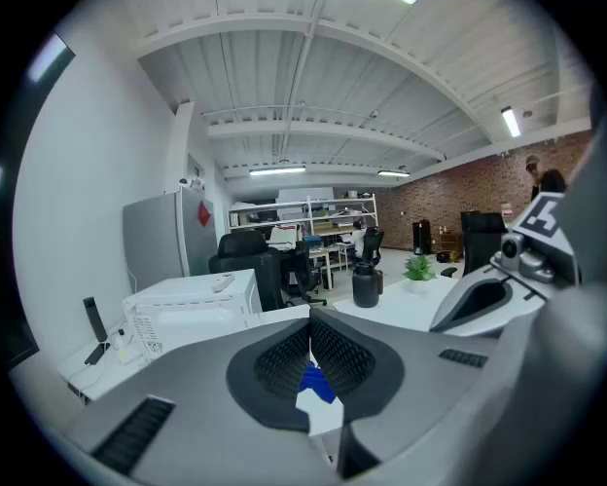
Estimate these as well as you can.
The camera is separated from the surface at x=221, y=295 by 0.36 m.
From the lens, the surface at x=306, y=156 is about 3.19 m away.
The Euclidean distance from the surface at x=430, y=184 to the surface at x=378, y=114 measures 3.48 m.
Taking depth into account, the surface at x=399, y=168 and the surface at x=429, y=162 are 1.03 m apart.
The distance from the camera to the surface at x=429, y=162 is 3.35 m.
Between the surface at x=399, y=168 and the surface at x=311, y=289, the one lying at greater depth is the surface at x=399, y=168.
In camera coordinates, the surface at x=430, y=184 has a depth of 3.66 m.
